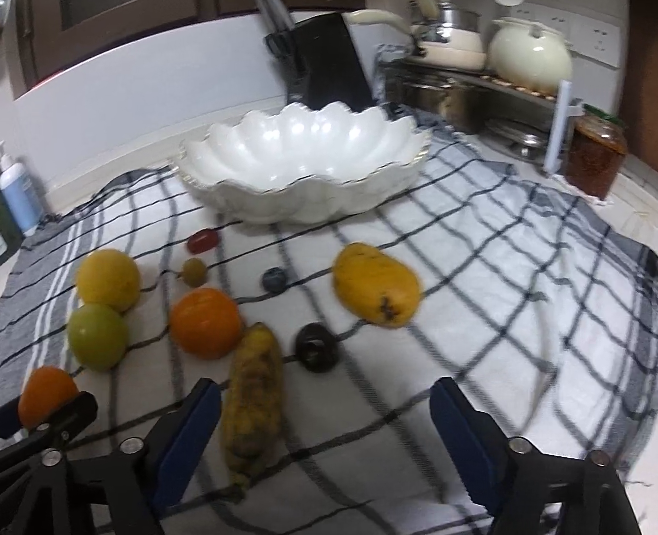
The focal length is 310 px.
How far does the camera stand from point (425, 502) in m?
0.119

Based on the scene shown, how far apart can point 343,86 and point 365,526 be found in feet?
1.962

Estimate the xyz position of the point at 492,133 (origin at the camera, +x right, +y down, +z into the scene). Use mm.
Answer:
(341, -287, 549)

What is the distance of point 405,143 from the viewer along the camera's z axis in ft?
1.147

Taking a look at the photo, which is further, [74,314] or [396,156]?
[396,156]

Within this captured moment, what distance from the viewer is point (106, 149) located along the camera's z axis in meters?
0.443

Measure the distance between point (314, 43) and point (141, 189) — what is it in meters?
0.362

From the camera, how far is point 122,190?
16.22 inches

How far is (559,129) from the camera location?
1.118 ft

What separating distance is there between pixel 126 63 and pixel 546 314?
2.201 feet

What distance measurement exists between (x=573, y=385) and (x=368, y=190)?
0.213m

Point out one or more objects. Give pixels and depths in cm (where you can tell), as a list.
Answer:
- apple (98, 335): 16.2 cm
- mango (376, 284): 18.5 cm
- cloth (473, 271): 24.0 cm
- banana (255, 393): 14.3 cm
- bowl (300, 175)

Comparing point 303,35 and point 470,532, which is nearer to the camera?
point 470,532

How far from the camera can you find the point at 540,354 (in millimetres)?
174

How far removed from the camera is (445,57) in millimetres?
458

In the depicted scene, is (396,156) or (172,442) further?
(396,156)

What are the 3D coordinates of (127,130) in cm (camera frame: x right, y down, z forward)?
(-36.5, -26.1, 44.8)

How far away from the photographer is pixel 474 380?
166 mm
